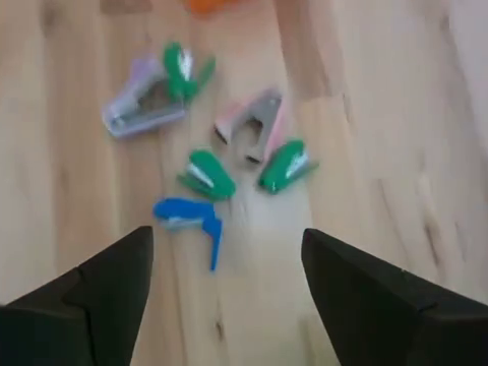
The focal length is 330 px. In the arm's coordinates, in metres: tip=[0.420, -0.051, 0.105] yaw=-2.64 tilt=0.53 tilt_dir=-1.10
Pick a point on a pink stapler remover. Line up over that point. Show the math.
Pink stapler remover: at (261, 110)
Spot straight below the gripper: (209, 240)
Error right in the image ≈ 0.034 m
Error up in the image ≈ 0.087 m
Image right, in the arm's axes = (cos(yaw), sin(yaw)) = (cos(-2.64), sin(-2.64)) = (-0.877, -0.481)
Image up, in the arm's axes = (-sin(yaw), cos(yaw)) = (0.481, -0.877)
Move = error right * image right + error up * image up = 0.034 * (-0.877, -0.481) + 0.087 * (0.481, -0.877) = (0.012, -0.093) m
Target = tip + move = (0.420, -0.051) + (0.012, -0.093) = (0.432, -0.144) m
Length of the move = sqrt(0.012^2 + (-0.093)^2) = 0.094 m
Already lined up (within 0.02 m)? 0.094 >= 0.02, so no
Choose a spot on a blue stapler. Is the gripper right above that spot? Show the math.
Blue stapler: at (180, 212)
Spot straight below the gripper: (209, 240)
Error right in the image ≈ -0.020 m
Error up in the image ≈ 0.018 m
Image right, in the arm's axes = (cos(yaw), sin(yaw)) = (cos(-2.64), sin(-2.64)) = (-0.877, -0.481)
Image up, in the arm's axes = (-sin(yaw), cos(yaw)) = (0.481, -0.877)
Move = error right * image right + error up * image up = -0.020 * (-0.877, -0.481) + 0.018 * (0.481, -0.877) = (0.026, -0.006) m
Target = tip + move = (0.420, -0.051) + (0.026, -0.006) = (0.446, -0.057) m
Length of the move = sqrt(0.026^2 + (-0.006)^2) = 0.027 m
Lined up (within 0.02 m)? 0.027 >= 0.02, so no
